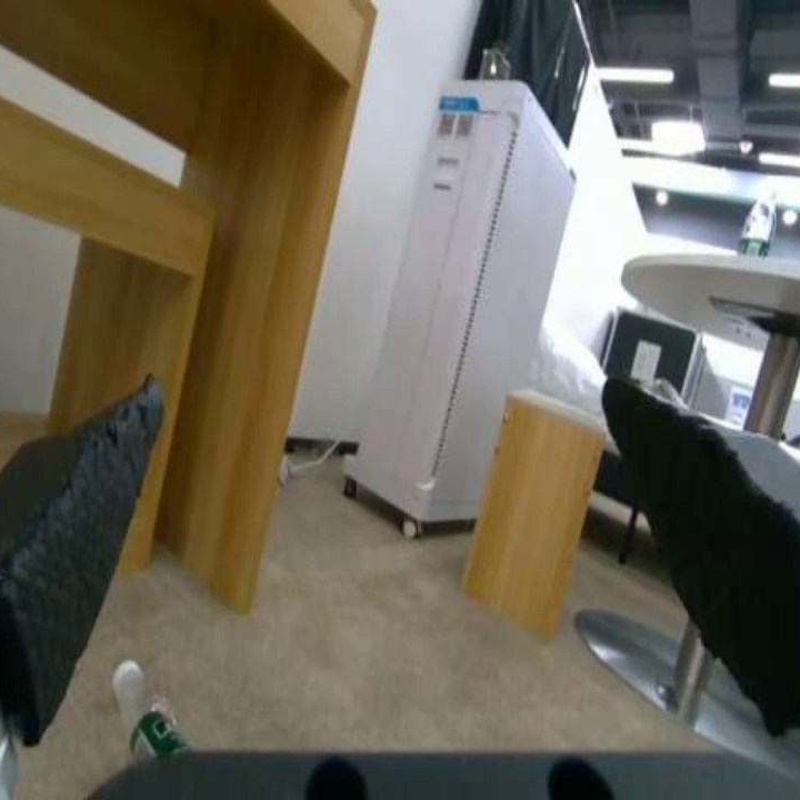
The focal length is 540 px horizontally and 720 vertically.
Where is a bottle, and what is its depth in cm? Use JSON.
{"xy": [158, 723], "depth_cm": 54.9}
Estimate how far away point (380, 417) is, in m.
1.64
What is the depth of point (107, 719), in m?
0.62
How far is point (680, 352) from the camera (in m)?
4.61
